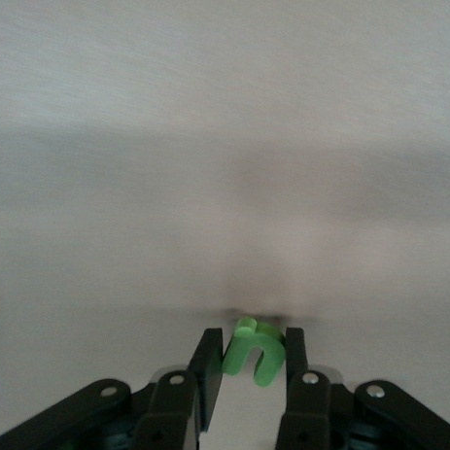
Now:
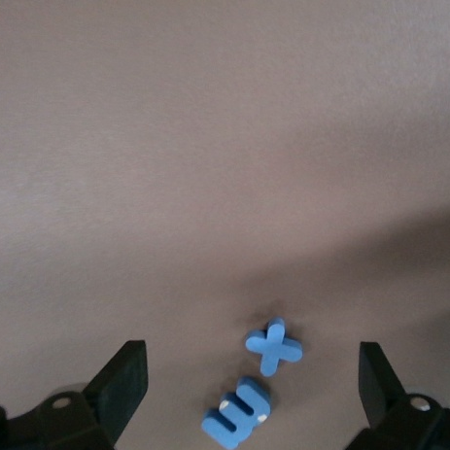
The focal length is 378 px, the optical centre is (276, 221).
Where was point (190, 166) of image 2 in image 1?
[388, 208]
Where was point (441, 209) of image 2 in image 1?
out of view
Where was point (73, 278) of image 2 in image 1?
[196, 274]
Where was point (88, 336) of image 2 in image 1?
[183, 340]
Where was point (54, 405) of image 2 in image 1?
on the gripper
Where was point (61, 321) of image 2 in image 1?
[161, 313]
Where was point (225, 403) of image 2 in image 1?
out of view
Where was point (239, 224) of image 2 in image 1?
[408, 290]
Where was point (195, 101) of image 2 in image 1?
[432, 139]
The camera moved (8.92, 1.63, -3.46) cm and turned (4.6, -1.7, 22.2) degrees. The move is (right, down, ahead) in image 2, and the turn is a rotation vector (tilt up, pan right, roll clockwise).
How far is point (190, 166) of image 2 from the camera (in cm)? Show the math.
Same point in image 1: (388, 208)
Lens distortion: small
Corrected for the turn = (388, 208) rotated by (-4.6, 1.7, -22.2) degrees = (392, 194)
Disparity in x = 392 - 190 = 202 px
Pixels from centre = 392 - 276 = 116 px
Depth = (focal length · move right - pixels from centre · move ahead) / disparity = (378 · 8.92 - 116 · (-3.46)) / 202 = (3371.76 - (-401.36)) / 202 = 3773.12 / 202 = 18.7 cm
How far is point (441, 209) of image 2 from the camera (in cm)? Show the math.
Same point in image 1: out of view, so can't triangulate
Estimated depth ≈ 19.2 cm
